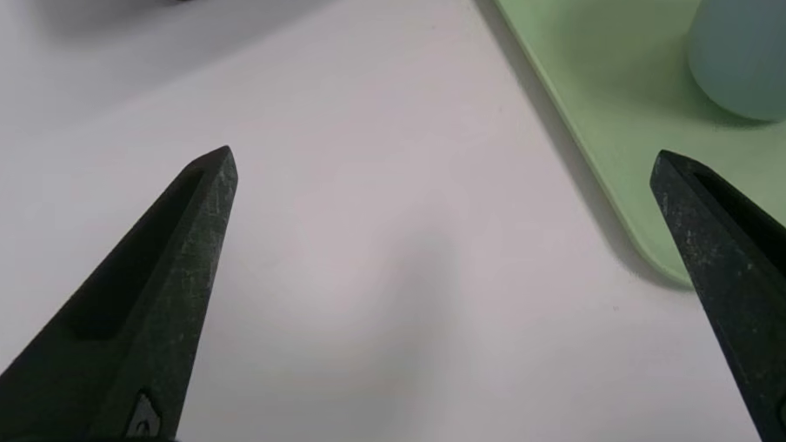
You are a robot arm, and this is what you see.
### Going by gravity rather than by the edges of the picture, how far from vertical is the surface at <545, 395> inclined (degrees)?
90

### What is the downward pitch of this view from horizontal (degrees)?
71

